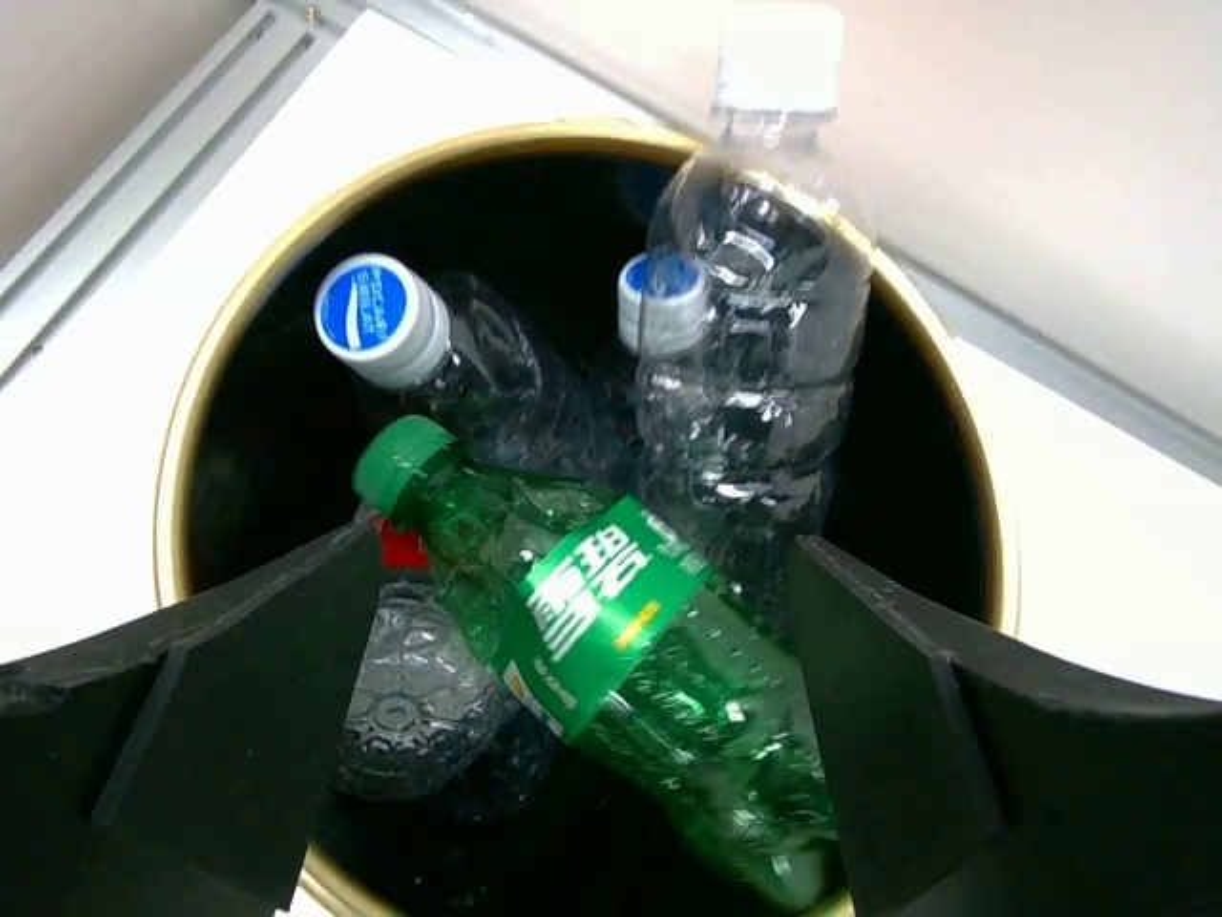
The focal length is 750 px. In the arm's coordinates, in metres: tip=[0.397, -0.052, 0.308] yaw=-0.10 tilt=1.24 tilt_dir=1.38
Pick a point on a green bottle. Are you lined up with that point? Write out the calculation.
Green bottle: pixel (707, 725)
Where the gripper would land if lowered straight down: (459, 665)
Gap right in the picture: about 0.038 m
Gap up in the picture: about -0.032 m
Picture right, in the arm's axes = (cos(yaw), sin(yaw)) = (cos(-0.10), sin(-0.10)) = (0.995, -0.100)
Picture up, in the arm's axes = (-sin(yaw), cos(yaw)) = (0.100, 0.995)
Move = gap right * picture right + gap up * picture up = 0.038 * (0.995, -0.100) + (-0.032) * (0.100, 0.995) = (0.035, -0.036) m
Goal = tip + move = (0.397, -0.052) + (0.035, -0.036) = (0.432, -0.088) m
Distance to move = sqrt(0.035^2 + (-0.036)^2) = 0.050 m
Lined up (within 0.02 m)? 0.050 >= 0.02, so no
